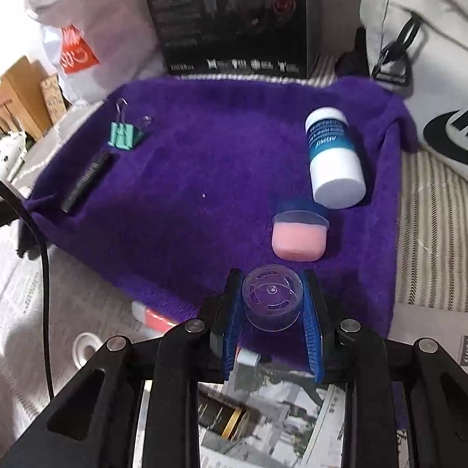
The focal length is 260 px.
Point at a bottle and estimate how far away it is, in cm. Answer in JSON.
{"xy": [334, 158], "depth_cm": 16.2}
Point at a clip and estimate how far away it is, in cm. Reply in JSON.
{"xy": [123, 135], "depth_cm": 23.7}
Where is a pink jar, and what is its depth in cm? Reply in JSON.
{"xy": [300, 234], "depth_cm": 15.4}
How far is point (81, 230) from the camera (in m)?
0.191
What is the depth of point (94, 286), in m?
0.167
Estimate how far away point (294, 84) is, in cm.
21.7
